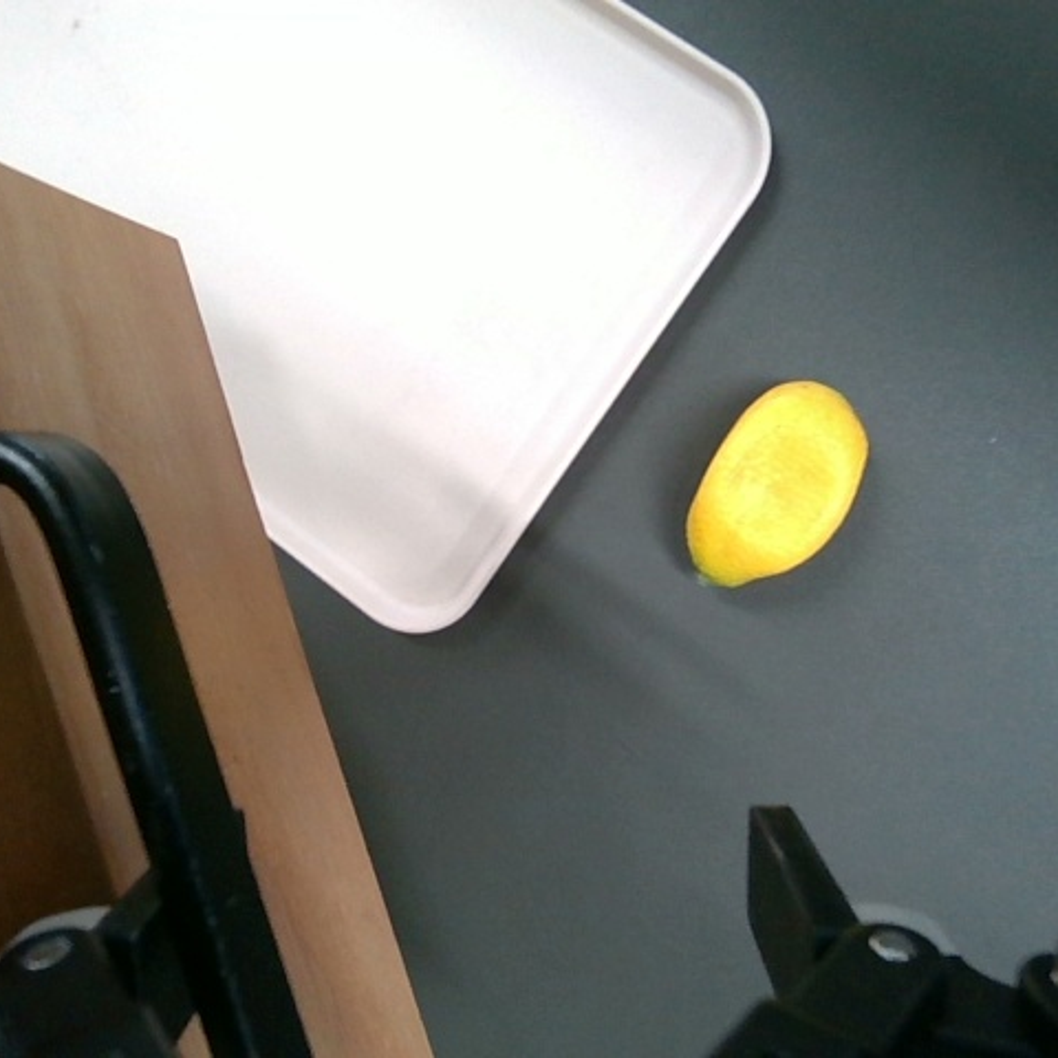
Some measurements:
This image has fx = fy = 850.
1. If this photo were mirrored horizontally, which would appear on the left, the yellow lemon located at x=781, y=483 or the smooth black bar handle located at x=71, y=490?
The yellow lemon.
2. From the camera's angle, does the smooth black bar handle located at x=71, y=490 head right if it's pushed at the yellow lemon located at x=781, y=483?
Yes.
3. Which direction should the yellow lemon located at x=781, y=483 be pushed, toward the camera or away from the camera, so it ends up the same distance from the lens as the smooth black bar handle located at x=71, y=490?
Toward the camera.
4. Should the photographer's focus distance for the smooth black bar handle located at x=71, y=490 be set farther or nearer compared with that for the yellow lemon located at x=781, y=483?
Nearer.
